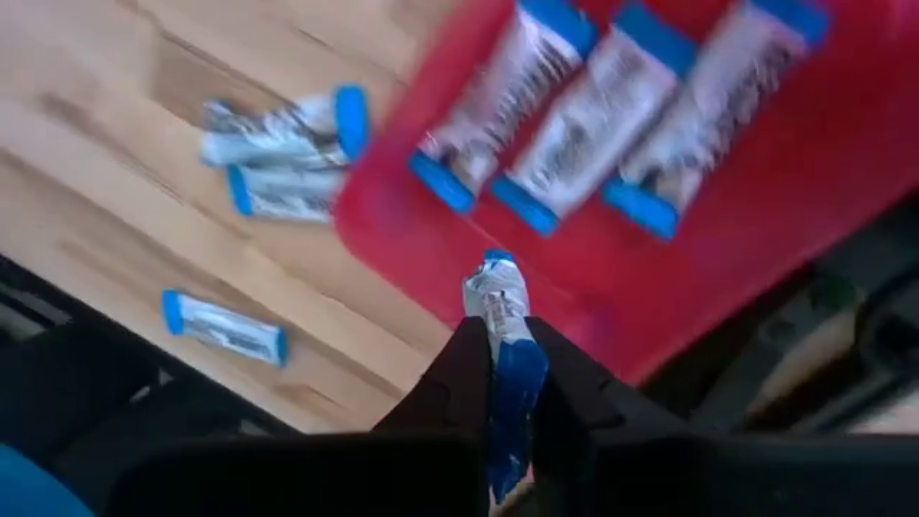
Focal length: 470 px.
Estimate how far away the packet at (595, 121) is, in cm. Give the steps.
Actual span ≈ 3.3 cm
Opposite edges: (561, 96), (629, 147)
Span in pixels = sqrt((629 - 561)^2 + (147 - 96)^2) = 85 px
Depth = focal length * actual span / span in pixels = 470 * 3.3 / 85 = 18.2 cm
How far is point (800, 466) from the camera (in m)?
0.035
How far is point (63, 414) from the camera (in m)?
0.462
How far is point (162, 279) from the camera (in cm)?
30.4
